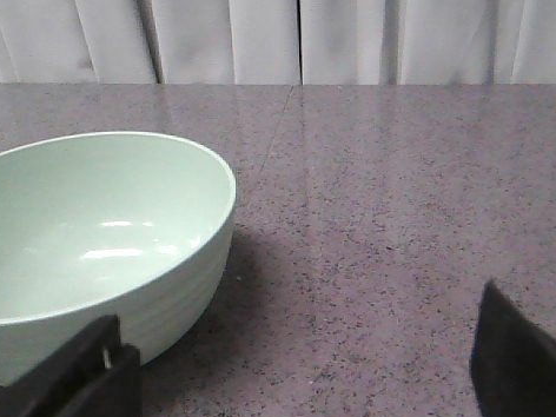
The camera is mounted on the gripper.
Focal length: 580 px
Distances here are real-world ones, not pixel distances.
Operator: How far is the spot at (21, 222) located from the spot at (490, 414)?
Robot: Approximately 38.0cm
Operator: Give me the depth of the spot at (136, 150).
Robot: Approximately 42.3cm
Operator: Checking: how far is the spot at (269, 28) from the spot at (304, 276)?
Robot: Approximately 42.8cm
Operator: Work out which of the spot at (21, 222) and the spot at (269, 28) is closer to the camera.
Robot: The spot at (21, 222)
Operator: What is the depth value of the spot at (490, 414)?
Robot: Approximately 10.6cm
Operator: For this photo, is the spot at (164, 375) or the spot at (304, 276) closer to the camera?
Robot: The spot at (164, 375)
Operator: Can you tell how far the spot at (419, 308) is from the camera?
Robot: Approximately 38.9cm
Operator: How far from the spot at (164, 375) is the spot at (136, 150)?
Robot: Approximately 16.2cm
